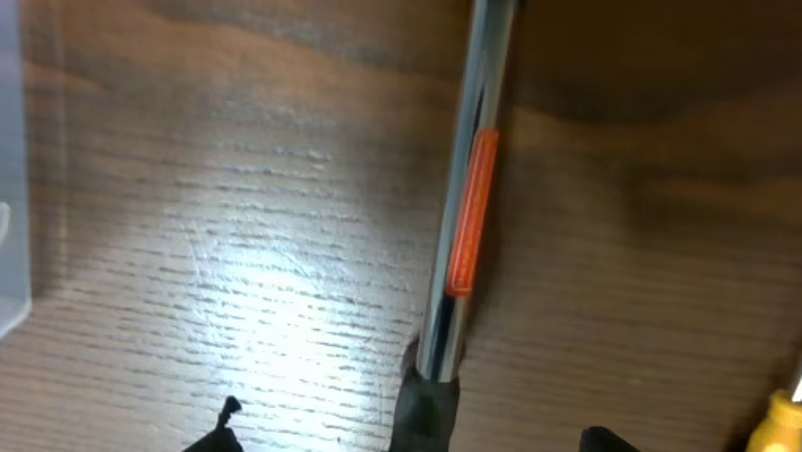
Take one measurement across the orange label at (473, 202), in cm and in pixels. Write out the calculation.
Physical span ≈ 3.5 cm
Opposite edges: (457, 296), (487, 130)
Span in pixels = √((487 − 457)² + (296 − 130)²) = 169 px
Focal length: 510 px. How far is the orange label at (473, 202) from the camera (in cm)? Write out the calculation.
Depth = focal length × physical span ÷ span in pixels = 510 × 3.5 ÷ 169 = 10.6 cm
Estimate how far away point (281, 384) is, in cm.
15.9
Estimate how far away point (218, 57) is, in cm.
12.3
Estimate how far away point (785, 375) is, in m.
0.148
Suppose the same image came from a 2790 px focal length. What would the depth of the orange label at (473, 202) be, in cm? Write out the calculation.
Depth = focal length × physical span ÷ span in pixels = 2790 × 3.5 ÷ 169 = 57.8 cm
